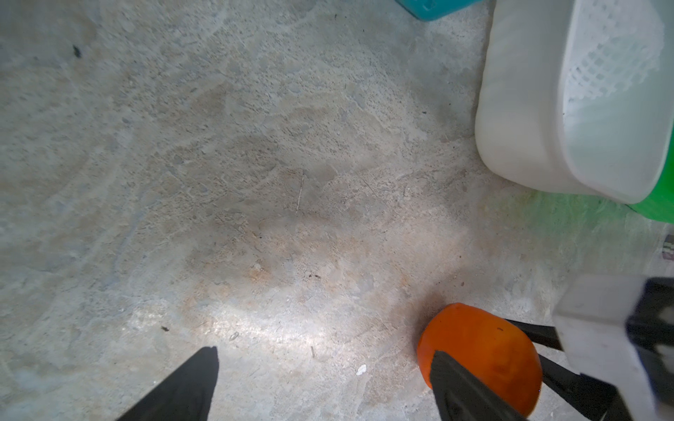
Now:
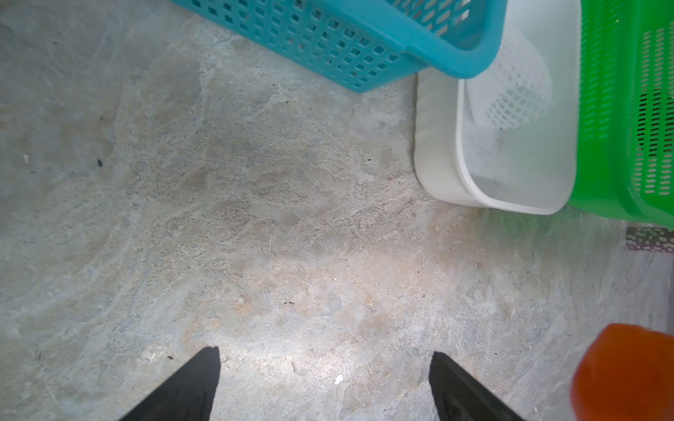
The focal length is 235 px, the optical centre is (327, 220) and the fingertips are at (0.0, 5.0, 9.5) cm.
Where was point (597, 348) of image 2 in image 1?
out of view
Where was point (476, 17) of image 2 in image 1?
out of view
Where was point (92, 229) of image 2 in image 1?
[63, 146]
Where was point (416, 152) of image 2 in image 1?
[480, 111]
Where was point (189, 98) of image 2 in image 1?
out of view
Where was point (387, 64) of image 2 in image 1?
out of view
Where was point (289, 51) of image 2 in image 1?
out of view
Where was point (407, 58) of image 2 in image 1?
out of view
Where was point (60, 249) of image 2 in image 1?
[17, 169]
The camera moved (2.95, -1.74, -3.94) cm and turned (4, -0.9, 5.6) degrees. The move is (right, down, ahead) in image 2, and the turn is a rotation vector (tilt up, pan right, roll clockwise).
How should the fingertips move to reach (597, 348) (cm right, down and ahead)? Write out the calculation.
In image 1: out of view, so can't triangulate
Depth by eye ≈ 14.0 cm
Right of the camera ≈ 16.2 cm
Down from the camera ≈ 7.1 cm
Offset = (right, down, depth) - fingertips = (16.2, 7.1, 14.0) - (0.0, 5.0, 9.5) = (16.2, 2.1, 4.5) cm
If I closed now, would that point be between the fingertips? no
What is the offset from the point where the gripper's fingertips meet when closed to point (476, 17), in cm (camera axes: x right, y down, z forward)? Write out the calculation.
In image 1: out of view, so can't triangulate
Depth by eye ≈ 14.5 cm
Right of the camera ≈ 9.2 cm
Down from the camera ≈ -11.8 cm
Offset = (right, down, depth) - fingertips = (9.2, -11.8, 14.5) - (0.0, 5.0, 9.5) = (9.2, -16.8, 5.0) cm
If I closed now, would that point be between the fingertips? no
